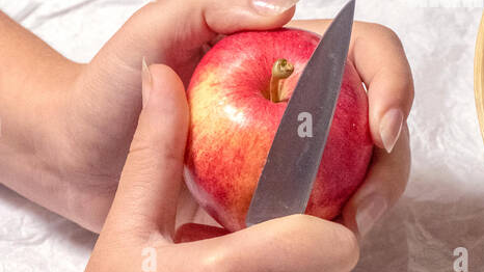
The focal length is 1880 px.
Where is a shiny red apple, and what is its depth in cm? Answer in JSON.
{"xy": [254, 119], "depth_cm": 65.1}
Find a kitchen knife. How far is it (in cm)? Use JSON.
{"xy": [290, 177], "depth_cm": 63.5}
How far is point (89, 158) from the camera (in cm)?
72.0
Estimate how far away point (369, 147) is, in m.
0.678
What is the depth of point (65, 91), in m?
0.731
